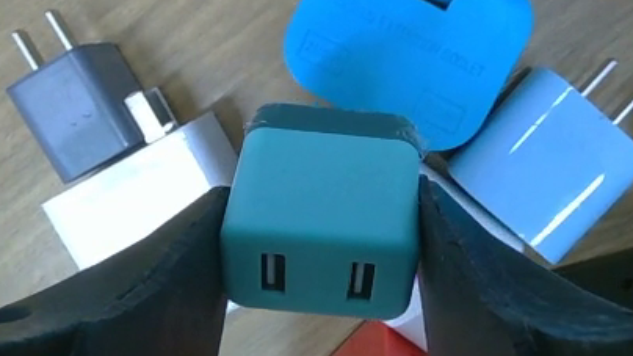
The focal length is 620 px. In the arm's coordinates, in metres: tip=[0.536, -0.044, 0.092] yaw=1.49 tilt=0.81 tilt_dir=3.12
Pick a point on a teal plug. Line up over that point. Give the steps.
Teal plug: pixel (320, 232)
Going straight down, the gripper lands at: (324, 199)
Offset right in the picture ≈ 0.002 m
Offset up in the picture ≈ -0.001 m
Picture right, in the arm's axes = (cos(yaw), sin(yaw)) = (cos(1.49), sin(1.49)) = (0.081, 0.997)
Picture up, in the arm's axes = (-sin(yaw), cos(yaw)) = (-0.997, 0.081)
Move = offset right · picture right + offset up · picture up = 0.002 · (0.081, 0.997) + (-0.001) · (-0.997, 0.081) = (0.001, 0.002) m
Goal = tip + move = (0.536, -0.044) + (0.001, 0.002) = (0.537, -0.042) m
Length of the move = √(0.001² + 0.002²) = 0.002 m
Lined up before the move (within 0.02 m)? 0.002 < 0.02, so yes
